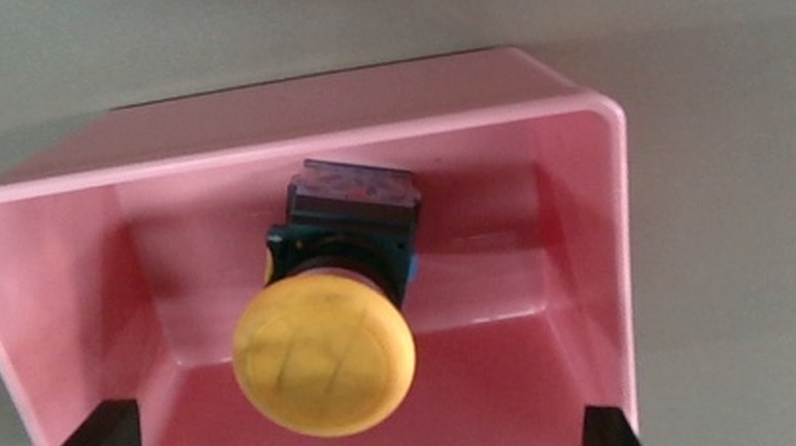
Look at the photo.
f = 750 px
Question: i need the depth for the pink bin
Answer: 0.214m.

Question: Let me know whether the yellow button exceeds 0.06m in width.
Answer: No.

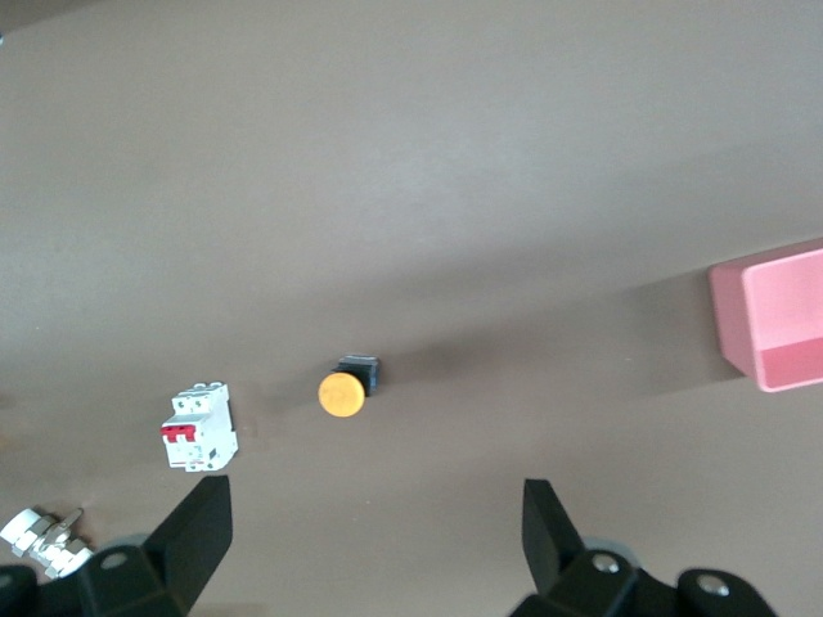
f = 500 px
Question: i need the depth for the pink bin
Answer: 0.461m.

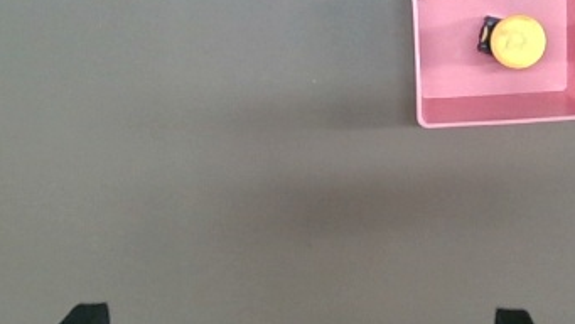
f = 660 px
Question: i need the depth for the yellow button
Answer: 0.469m.

